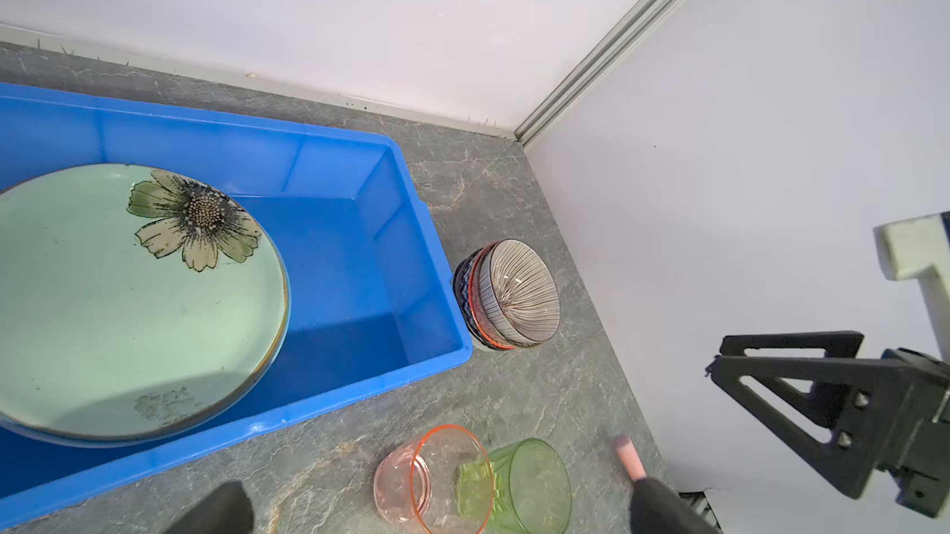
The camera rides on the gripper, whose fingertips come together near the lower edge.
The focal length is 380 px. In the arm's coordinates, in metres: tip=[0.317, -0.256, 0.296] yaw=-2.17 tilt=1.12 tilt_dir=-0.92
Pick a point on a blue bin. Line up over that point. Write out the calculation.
Blue bin: pixel (301, 160)
Going straight down, the gripper lands at: (229, 533)
Error right in the picture ≈ -0.019 m, ignoring height (the point only appears right of the landing spot because of the viewpoint)
Error up in the picture ≈ 0.303 m
Picture right, in the arm's axes = (cos(yaw), sin(yaw)) = (cos(-2.17), sin(-2.17)) = (-0.564, -0.826)
Picture up, in the arm's axes = (-sin(yaw), cos(yaw)) = (0.826, -0.564)
Move = error right × picture right + error up × picture up = -0.019 × (-0.564, -0.826) + 0.303 × (0.826, -0.564) = (0.261, -0.155) m
Goal = tip + move = (0.317, -0.256) + (0.261, -0.155) = (0.578, -0.411) m
Length of the move = √(0.261² + (-0.155)²) = 0.304 m
Already lined up (within 0.02 m)? 0.304 ≥ 0.02, so no
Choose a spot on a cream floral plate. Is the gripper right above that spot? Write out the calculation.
Cream floral plate: pixel (108, 283)
Going straight down, the gripper lands at: (229, 533)
Error right in the picture ≈ -0.126 m
Error up in the picture ≈ 0.147 m
Picture right, in the arm's axes = (cos(yaw), sin(yaw)) = (cos(-2.17), sin(-2.17)) = (-0.564, -0.826)
Picture up, in the arm's axes = (-sin(yaw), cos(yaw)) = (0.826, -0.564)
Move = error right × picture right + error up × picture up = -0.126 × (-0.564, -0.826) + 0.147 × (0.826, -0.564) = (0.192, 0.021) m
Goal = tip + move = (0.317, -0.256) + (0.192, 0.021) = (0.509, -0.235) m
Length of the move = √(0.192² + 0.021²) = 0.193 m
Lined up (within 0.02 m)? 0.193 ≥ 0.02, so no
